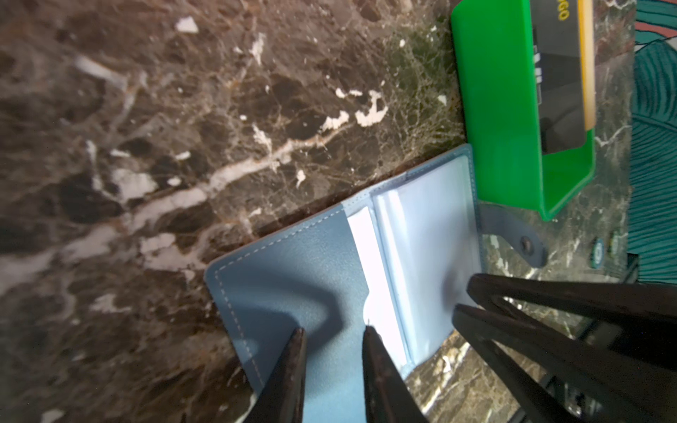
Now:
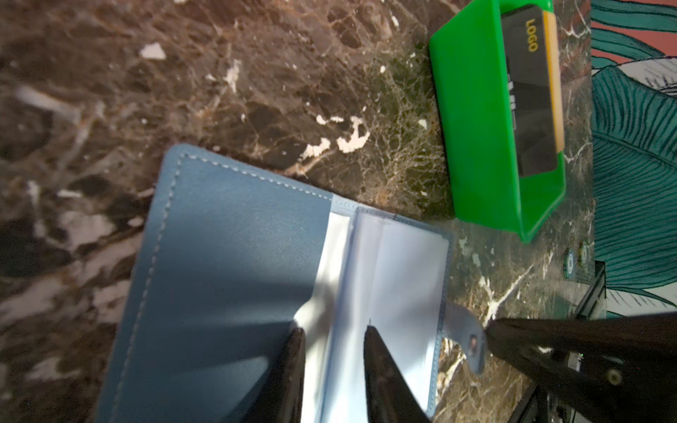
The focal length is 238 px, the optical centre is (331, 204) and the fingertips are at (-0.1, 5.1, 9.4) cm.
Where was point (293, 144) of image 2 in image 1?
[313, 116]
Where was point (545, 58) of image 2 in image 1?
[577, 27]
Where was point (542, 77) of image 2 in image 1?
[573, 47]
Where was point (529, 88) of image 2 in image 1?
[558, 62]
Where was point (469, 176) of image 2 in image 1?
[490, 154]
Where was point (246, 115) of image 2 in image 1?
[270, 87]
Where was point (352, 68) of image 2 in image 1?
[372, 41]
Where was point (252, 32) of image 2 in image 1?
[276, 6]
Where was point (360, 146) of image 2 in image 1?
[378, 121]
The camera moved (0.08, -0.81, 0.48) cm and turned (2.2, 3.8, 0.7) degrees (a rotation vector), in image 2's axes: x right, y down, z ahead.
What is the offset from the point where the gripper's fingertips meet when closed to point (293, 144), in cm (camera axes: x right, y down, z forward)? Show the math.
Match in image 1: (313, 116)
Lens distortion: small, but non-square pixels can throw off triangulation
Depth ≈ 9.8 cm
Right of the camera ≈ -1.6 cm
Down from the camera ≈ -2.3 cm
From the fingertips = (right, down, depth) - fingertips = (-1.6, -2.3, 9.8) - (-0.1, 5.1, 9.4) = (-1.5, -7.4, 0.4) cm
Is that point where the fingertips would close? no
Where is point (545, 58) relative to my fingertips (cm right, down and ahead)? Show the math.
Match in image 1: (577, 27)
Lens distortion: small, but non-square pixels can throw off triangulation
Depth ≈ 13.4 cm
Right of the camera ≈ 12.2 cm
Down from the camera ≈ -7.7 cm
From the fingertips = (right, down, depth) - fingertips = (12.2, -7.7, 13.4) - (-0.1, 5.1, 9.4) = (12.3, -12.8, 4.0) cm
Is that point where the fingertips would close? no
